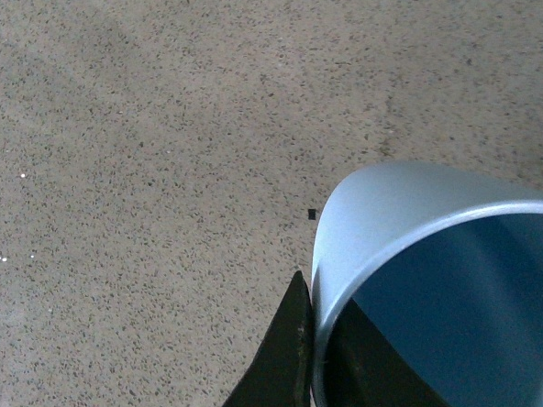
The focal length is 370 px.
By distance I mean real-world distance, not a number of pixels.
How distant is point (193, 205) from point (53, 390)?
172mm

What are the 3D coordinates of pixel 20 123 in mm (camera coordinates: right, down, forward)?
(-209, -67, 306)

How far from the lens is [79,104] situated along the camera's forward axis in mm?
295

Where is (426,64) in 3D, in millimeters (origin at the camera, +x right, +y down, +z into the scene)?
(102, -92, 240)

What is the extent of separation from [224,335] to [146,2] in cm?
26.4

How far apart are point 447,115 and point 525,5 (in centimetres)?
8.5

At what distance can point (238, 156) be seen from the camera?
0.853ft

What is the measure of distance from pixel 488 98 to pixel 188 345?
10.02 inches

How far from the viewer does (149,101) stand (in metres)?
0.282

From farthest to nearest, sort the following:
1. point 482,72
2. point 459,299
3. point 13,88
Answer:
point 13,88
point 482,72
point 459,299

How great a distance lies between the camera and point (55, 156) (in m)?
0.293

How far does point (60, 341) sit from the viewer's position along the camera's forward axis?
0.271 metres

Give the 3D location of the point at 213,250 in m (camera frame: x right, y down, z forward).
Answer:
(-0.040, 0.033, 0.254)

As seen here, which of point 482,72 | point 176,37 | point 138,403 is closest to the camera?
point 482,72

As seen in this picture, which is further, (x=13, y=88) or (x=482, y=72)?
(x=13, y=88)

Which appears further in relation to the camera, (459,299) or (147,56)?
(147,56)

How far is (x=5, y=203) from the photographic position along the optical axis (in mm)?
298

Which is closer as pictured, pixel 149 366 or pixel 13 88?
pixel 149 366

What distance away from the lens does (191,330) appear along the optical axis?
250 millimetres

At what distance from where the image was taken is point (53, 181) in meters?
0.290

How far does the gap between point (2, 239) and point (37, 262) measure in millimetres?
40

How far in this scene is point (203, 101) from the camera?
10.70 inches
